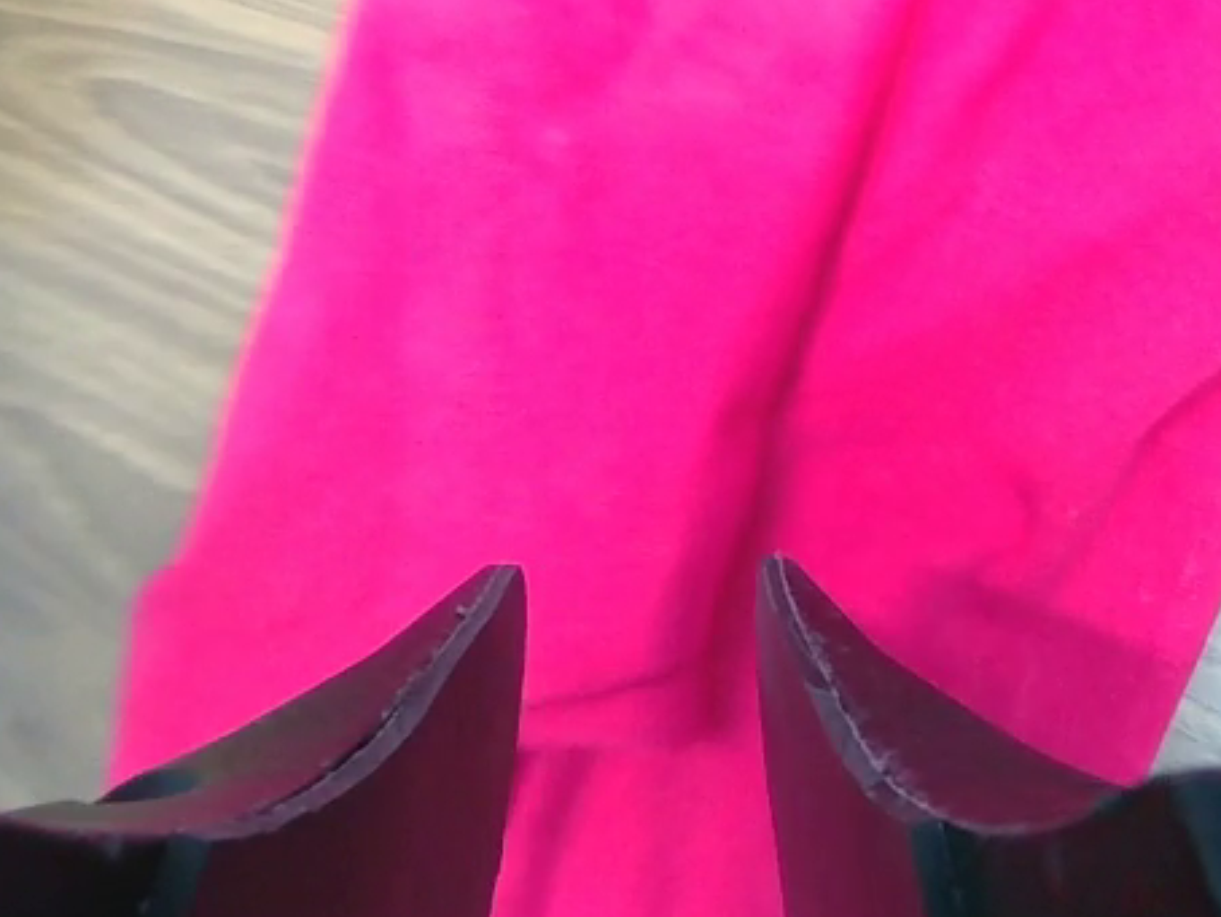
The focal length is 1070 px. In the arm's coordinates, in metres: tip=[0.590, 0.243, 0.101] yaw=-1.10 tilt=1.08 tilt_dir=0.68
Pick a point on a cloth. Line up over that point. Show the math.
Cloth: at (870, 186)
Going straight down, the gripper lands at: (767, 594)
Offset right in the picture ≈ 0.023 m
Offset up in the picture ≈ 0.077 m
Picture right, in the arm's axes = (cos(yaw), sin(yaw)) = (cos(-1.10), sin(-1.10)) = (0.454, -0.891)
Picture up, in the arm's axes = (-sin(yaw), cos(yaw)) = (0.891, 0.454)
Move = offset right × picture right + offset up × picture up = 0.023 × (0.454, -0.891) + 0.077 × (0.891, 0.454) = (0.079, 0.014) m
Target = tip + move = (0.590, 0.243) + (0.079, 0.014) = (0.669, 0.257) m
Length of the move = √(0.079² + 0.014²) = 0.080 m
Lined up already (within 0.02 m)? 0.080 ≥ 0.02, so no
